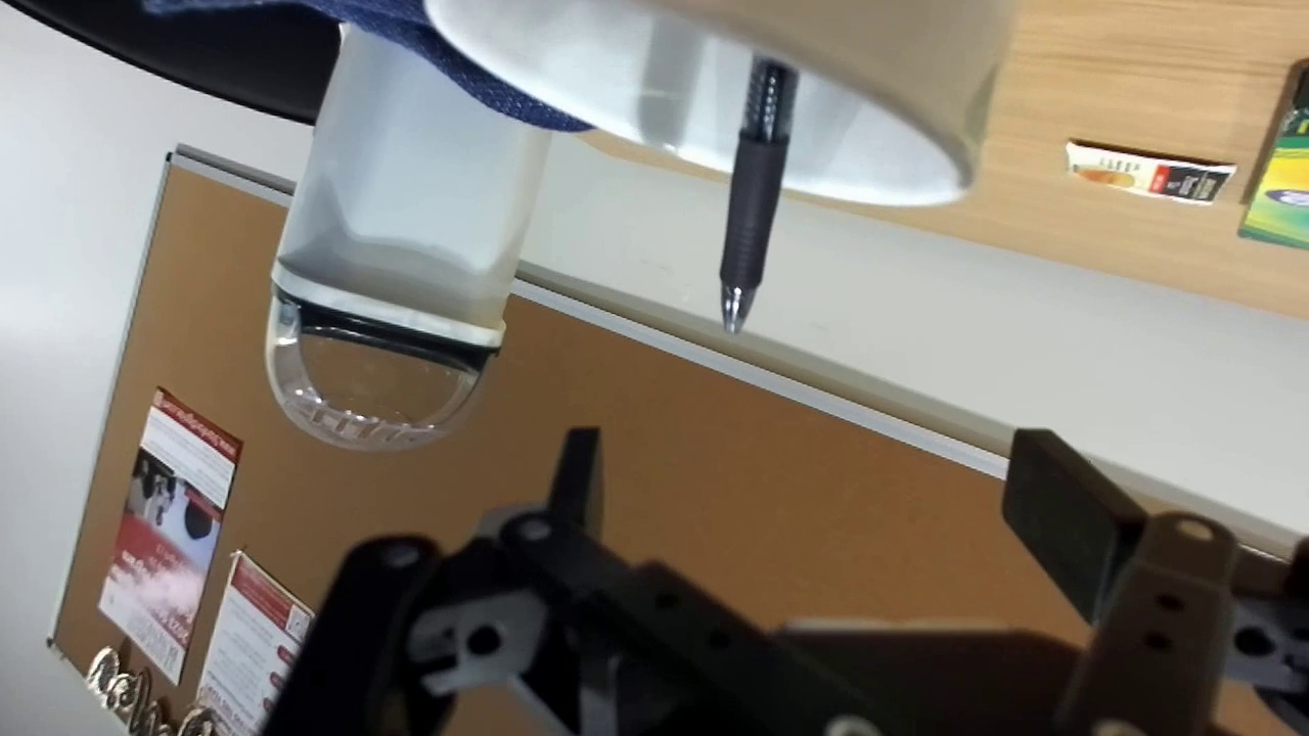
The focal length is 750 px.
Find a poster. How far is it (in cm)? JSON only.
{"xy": [169, 533], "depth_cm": 127.2}
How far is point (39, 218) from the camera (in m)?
1.531
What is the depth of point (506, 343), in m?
0.951
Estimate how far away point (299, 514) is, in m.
1.120
